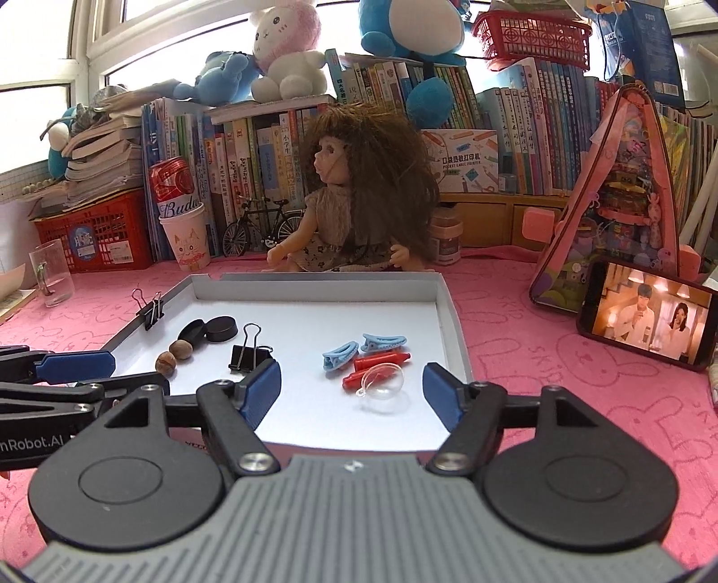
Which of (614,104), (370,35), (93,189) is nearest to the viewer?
(614,104)

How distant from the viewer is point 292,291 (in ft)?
1.23

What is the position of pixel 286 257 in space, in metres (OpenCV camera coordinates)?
(-0.088, -0.038, 0.427)

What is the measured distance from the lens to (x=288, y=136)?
1.641ft

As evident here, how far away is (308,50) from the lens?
484mm

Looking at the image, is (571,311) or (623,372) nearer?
(623,372)

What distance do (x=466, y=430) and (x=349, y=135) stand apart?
14.24 inches

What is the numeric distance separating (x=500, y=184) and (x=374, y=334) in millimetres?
323

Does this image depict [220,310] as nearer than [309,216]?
Yes

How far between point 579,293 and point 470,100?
359 mm

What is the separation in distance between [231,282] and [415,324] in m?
0.22

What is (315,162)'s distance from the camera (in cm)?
40.3

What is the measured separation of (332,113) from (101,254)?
21.68 inches

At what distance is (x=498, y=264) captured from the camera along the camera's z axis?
0.45 meters

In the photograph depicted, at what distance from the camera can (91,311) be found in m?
0.38

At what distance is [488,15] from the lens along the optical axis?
15.26 inches

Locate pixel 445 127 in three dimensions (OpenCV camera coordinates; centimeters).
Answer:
(14.3, -24.8, 47.0)

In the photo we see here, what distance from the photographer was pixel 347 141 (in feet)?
1.21

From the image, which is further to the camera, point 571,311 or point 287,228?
point 287,228

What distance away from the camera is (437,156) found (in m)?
0.46

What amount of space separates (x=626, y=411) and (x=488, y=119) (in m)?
0.47

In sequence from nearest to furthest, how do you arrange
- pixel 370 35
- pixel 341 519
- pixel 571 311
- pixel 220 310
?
1. pixel 341 519
2. pixel 571 311
3. pixel 220 310
4. pixel 370 35

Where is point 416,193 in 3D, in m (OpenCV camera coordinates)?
(0.072, -0.109, 0.378)
